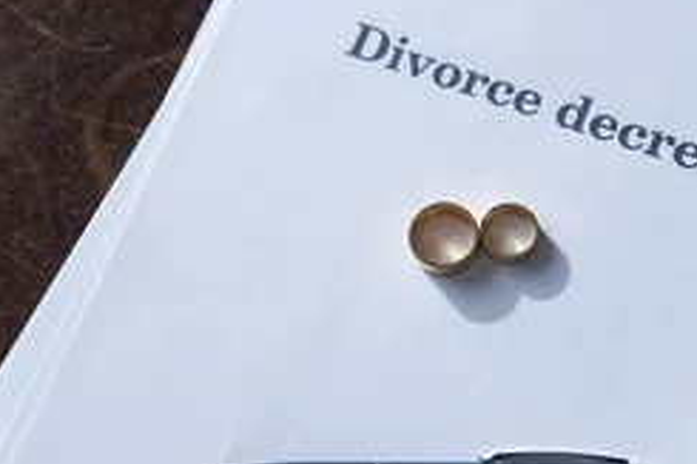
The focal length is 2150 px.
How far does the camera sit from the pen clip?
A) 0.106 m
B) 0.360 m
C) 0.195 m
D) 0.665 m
D
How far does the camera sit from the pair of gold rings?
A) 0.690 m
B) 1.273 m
A
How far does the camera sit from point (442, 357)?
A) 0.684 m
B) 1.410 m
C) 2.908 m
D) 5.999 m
A
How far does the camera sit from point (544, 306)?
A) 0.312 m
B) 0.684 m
B
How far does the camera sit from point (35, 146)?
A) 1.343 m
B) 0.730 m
B
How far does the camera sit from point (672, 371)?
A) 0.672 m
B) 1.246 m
A
